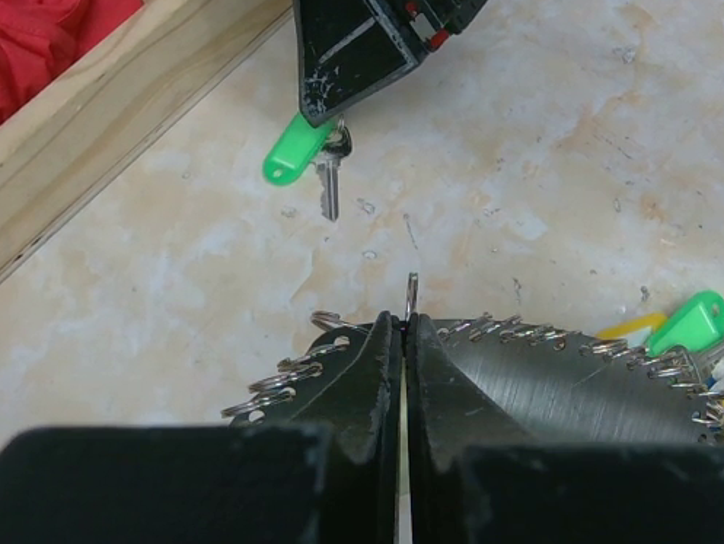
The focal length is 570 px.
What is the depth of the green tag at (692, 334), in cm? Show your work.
Actual size ~ 1.8 cm
Opposite edges: (674, 313), (705, 348)
Size in the image = sqrt((705 - 674)**2 + (348 - 313)**2) = 47 px
Distance = focal length * actual size / size in the image = 570 * 1.8 / 47 = 21.8 cm
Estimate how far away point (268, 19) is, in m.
0.316
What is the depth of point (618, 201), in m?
0.261
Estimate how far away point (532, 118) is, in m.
0.283
